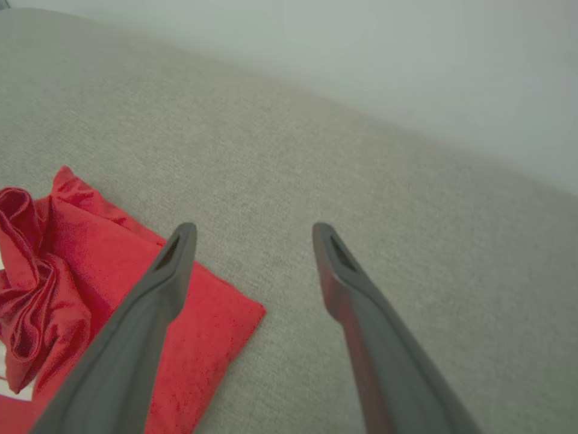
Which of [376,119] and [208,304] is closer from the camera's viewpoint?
[208,304]

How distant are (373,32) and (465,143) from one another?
0.243 m

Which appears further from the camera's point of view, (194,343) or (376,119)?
(376,119)

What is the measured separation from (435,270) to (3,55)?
59.2cm

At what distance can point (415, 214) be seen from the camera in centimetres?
29.0

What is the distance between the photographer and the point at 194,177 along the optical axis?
0.270 metres

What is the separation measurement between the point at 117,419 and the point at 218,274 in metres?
0.178

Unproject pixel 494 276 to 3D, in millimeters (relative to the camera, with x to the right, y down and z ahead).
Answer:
(174, 51, 269)

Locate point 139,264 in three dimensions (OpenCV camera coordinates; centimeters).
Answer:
(-10.7, 3.4, 19.8)

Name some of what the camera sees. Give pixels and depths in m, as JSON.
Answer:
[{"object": "garment", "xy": [65, 295], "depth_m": 0.166}]

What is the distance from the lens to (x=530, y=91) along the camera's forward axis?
1.459 feet

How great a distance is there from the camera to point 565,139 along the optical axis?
1.548 feet

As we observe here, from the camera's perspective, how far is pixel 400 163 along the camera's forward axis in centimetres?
32.9

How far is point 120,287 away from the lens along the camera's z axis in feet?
0.623

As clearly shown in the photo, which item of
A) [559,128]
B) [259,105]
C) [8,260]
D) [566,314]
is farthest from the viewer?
[559,128]

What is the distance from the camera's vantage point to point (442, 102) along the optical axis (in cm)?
50.0

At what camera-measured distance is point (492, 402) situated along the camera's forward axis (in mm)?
214

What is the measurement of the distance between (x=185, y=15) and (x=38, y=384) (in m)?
0.635
